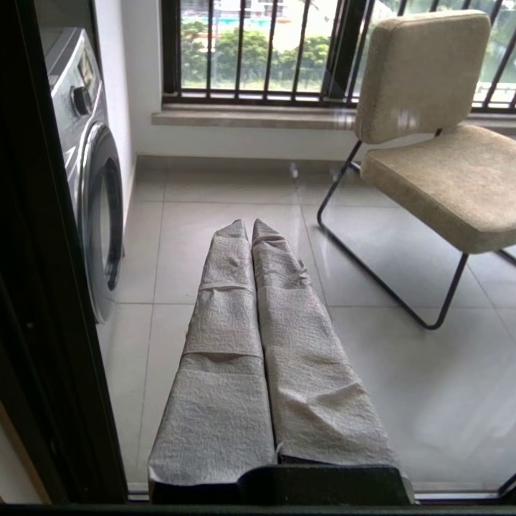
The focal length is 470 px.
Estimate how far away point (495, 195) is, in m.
1.386
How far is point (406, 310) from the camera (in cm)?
155.5
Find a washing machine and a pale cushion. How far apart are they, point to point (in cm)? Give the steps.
Washing machine: at (76, 84), depth ≈ 93.2 cm
Pale cushion: at (486, 188), depth ≈ 141.3 cm
Difference in the image plane ≈ 112.4 cm
Depth difference = 141.3 - 93.2 = 48.1 cm
Distance = √(difference in the image plane² + depth difference²) = √(112.4² + 48.1²) = 122.3 cm
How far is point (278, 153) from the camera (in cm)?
206.7
